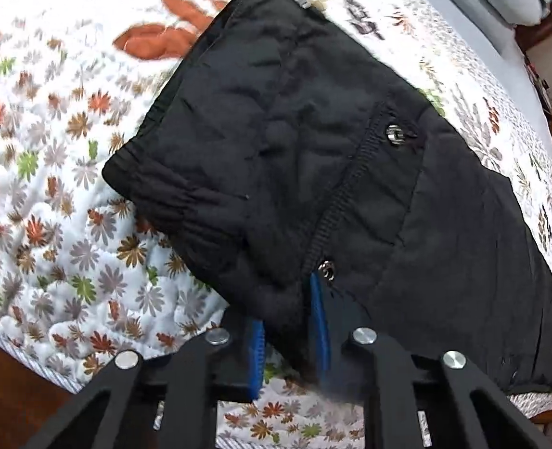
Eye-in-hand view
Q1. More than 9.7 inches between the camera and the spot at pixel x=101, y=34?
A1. no

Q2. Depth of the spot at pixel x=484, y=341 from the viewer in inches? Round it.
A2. around 8 inches

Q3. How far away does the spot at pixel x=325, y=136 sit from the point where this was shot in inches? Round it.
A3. around 5 inches

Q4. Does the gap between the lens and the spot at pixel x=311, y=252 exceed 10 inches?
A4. no

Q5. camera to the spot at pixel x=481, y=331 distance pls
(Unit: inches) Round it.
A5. around 7 inches

